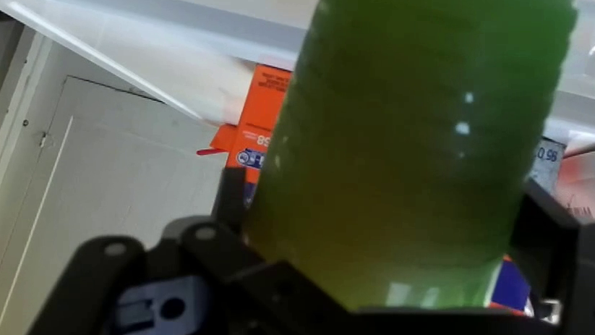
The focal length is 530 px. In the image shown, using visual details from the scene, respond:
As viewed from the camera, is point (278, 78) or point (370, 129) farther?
point (278, 78)

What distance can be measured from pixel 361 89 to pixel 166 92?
670mm

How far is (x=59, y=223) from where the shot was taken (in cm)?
140.0

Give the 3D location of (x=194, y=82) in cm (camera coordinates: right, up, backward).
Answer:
(-11.6, 9.7, -59.0)

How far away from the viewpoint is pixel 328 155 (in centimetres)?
12.8

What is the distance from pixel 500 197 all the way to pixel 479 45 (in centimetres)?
3.8

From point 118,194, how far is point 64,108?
28.1 centimetres

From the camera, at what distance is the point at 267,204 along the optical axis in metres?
0.140

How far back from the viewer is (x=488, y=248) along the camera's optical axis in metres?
0.134

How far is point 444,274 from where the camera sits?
13.1cm

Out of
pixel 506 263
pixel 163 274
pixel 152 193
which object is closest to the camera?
pixel 163 274

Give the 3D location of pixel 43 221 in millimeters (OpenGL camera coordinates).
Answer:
(-682, -146, -1403)

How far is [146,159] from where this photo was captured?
4.564ft

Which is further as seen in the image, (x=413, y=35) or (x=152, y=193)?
(x=152, y=193)

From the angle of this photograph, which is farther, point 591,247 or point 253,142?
point 253,142

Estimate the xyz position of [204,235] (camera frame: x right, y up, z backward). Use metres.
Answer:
(-0.021, -0.015, -0.118)

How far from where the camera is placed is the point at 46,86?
141.4 cm

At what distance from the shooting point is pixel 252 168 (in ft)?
1.258

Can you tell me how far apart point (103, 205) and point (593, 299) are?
1.421 metres

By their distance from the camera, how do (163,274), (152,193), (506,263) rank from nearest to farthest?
(163,274) < (506,263) < (152,193)

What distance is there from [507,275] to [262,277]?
311mm

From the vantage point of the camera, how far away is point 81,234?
4.578ft

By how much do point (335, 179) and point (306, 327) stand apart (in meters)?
0.048
